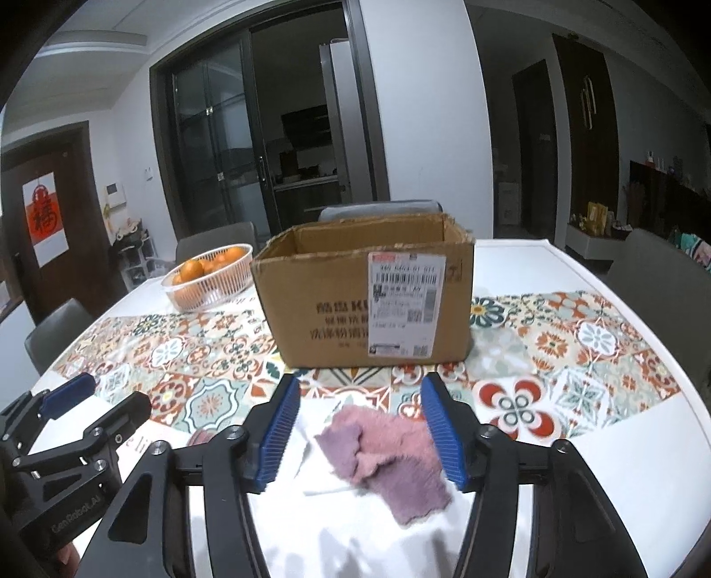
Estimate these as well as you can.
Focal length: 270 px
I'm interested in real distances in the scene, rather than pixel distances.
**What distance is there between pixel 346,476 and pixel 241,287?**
51.2 cm

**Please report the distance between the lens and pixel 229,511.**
4.5 cm

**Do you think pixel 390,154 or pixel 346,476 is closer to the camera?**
pixel 346,476

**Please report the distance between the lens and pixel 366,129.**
125.6 cm

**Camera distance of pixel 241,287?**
59.5 cm

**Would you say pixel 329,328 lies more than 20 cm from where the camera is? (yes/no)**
yes

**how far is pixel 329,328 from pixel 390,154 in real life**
128.9 cm

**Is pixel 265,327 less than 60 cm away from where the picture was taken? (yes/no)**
yes

